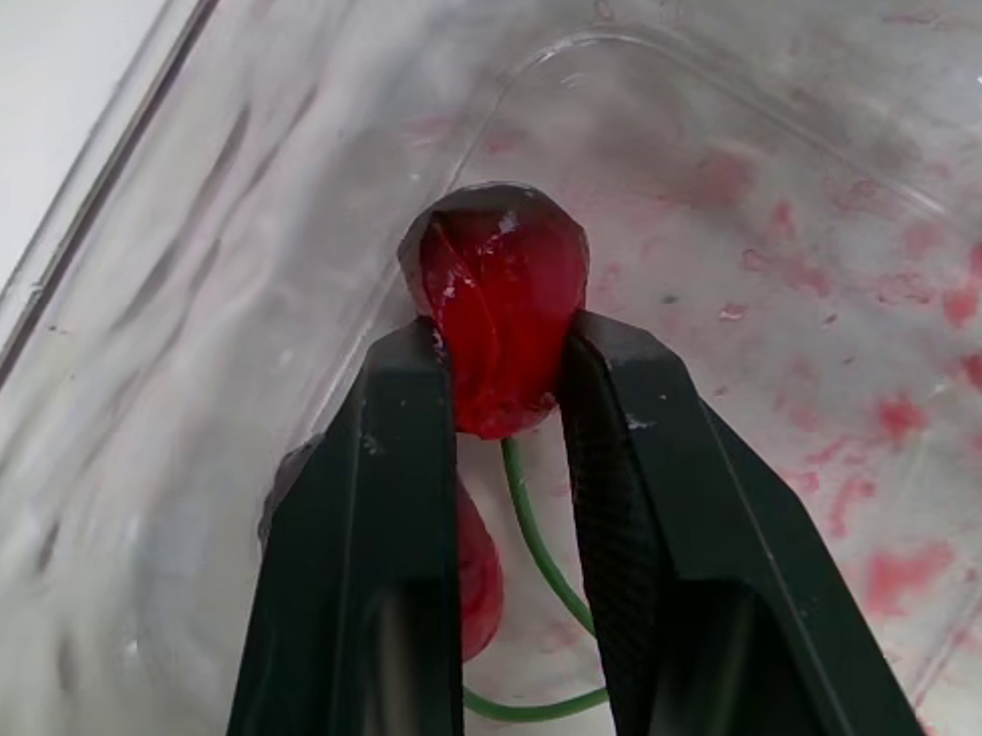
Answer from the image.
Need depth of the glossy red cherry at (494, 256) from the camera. 9.2 cm.
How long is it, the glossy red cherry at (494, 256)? 3.0 cm.
